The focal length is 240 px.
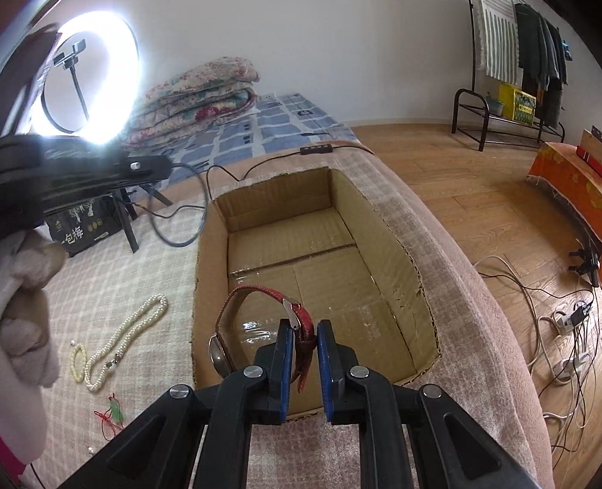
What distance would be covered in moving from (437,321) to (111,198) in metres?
0.628

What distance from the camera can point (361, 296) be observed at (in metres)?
0.227

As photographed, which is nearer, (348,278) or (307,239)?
(348,278)

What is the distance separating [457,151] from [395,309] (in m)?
1.447

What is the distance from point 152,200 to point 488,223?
3.630ft

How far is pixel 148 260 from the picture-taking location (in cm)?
33.3

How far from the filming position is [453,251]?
10.36 inches

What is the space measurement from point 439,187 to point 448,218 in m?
0.224

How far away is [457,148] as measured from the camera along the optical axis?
1.195 meters

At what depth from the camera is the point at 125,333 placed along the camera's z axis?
0.240 metres

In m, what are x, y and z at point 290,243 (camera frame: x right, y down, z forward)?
(-0.012, -0.001, 0.293)

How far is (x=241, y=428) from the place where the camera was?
0.152ft

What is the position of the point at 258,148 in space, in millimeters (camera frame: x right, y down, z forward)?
(-117, -267, 618)

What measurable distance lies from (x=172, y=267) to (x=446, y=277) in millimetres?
352

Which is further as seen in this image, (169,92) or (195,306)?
(169,92)

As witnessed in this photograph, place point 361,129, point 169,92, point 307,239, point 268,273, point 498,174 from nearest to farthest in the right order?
point 268,273
point 307,239
point 169,92
point 498,174
point 361,129

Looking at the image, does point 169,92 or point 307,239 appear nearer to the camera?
point 307,239

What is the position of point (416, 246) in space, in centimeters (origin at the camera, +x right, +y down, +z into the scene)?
(13.3, 0.1, 25.5)

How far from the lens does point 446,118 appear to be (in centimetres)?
152.4

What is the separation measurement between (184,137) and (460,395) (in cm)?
124.4

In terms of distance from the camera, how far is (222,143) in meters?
0.734

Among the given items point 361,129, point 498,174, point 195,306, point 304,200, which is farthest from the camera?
point 361,129

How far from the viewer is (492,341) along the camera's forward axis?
160mm
